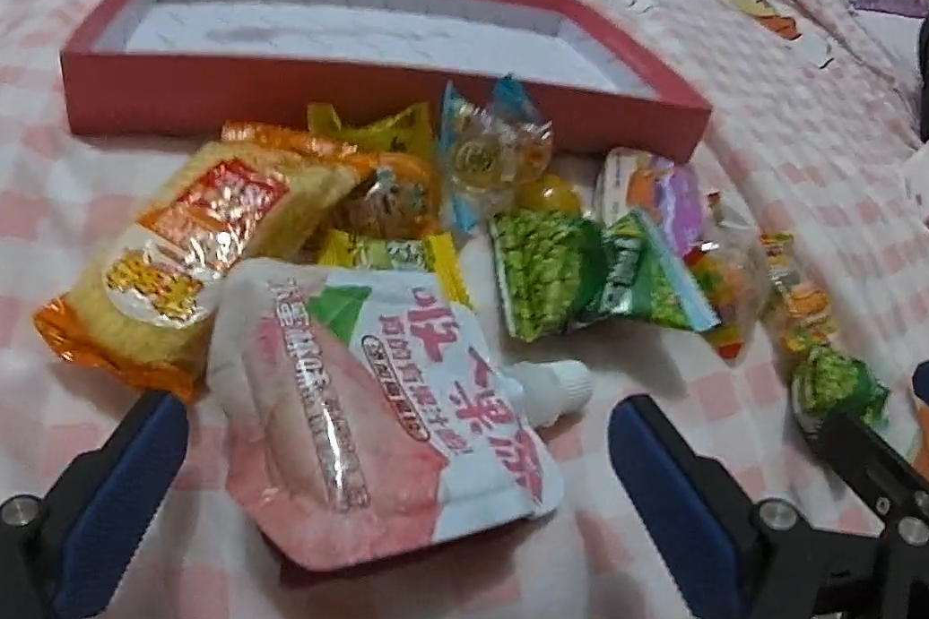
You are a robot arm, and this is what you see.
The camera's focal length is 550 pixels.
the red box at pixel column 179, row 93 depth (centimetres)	17.8
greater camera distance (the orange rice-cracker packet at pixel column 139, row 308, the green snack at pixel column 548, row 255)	green snack
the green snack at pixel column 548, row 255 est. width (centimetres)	3.5
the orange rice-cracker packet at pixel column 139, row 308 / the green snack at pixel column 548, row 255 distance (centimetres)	11.9
